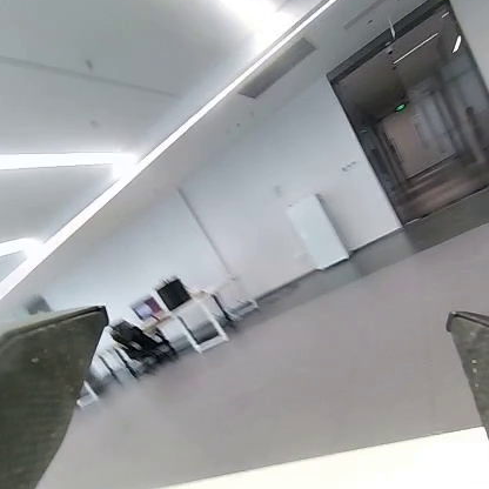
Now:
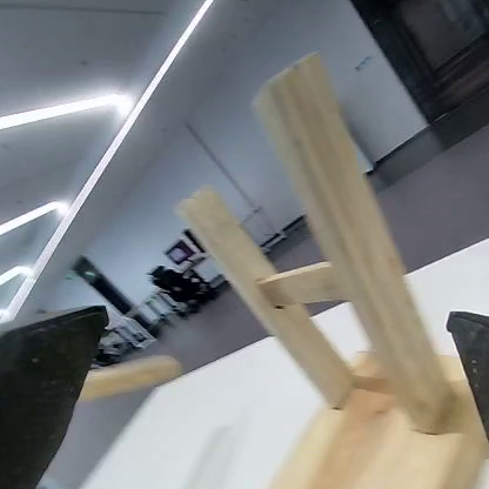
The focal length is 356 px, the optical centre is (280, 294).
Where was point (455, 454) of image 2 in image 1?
out of view
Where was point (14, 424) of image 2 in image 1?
on the gripper
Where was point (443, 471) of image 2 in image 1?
out of view
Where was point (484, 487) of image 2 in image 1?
out of view
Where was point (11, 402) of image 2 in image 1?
on the gripper
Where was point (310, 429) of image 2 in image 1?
out of view
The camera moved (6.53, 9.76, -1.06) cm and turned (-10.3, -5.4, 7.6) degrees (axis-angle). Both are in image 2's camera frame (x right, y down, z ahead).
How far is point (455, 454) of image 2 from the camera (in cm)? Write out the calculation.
Match in image 1: out of view, so can't triangulate
Depth by eye ≈ 20.7 cm
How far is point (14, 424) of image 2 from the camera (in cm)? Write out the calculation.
Match in image 1: it moves with the camera, so can't triangulate
Depth by eye ≈ 6.3 cm
